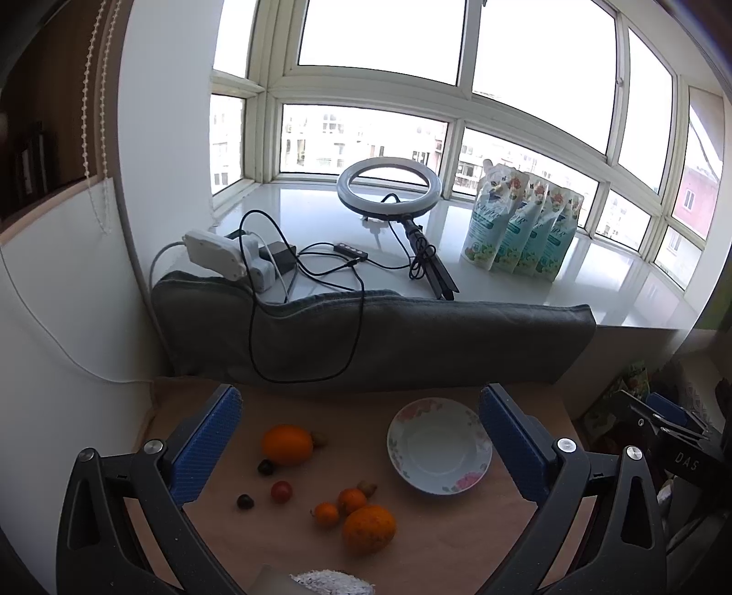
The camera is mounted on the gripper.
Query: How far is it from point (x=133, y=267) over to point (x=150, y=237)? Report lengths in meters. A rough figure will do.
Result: It comes to 0.05m.
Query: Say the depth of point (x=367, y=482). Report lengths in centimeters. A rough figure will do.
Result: 30cm, roughly.
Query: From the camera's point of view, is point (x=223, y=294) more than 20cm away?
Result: yes
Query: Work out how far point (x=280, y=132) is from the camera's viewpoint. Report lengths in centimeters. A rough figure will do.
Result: Roughly 74cm.
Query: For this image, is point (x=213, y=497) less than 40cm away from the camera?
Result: yes
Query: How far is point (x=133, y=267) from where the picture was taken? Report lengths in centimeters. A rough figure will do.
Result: That's 29cm.
